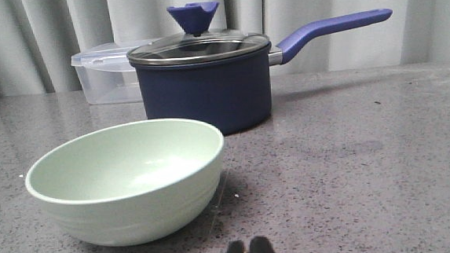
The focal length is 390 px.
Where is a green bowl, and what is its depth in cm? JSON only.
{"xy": [126, 179], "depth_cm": 33.3}
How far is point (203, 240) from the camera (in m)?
0.268
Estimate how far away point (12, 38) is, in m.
0.695
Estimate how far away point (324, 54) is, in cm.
66.2
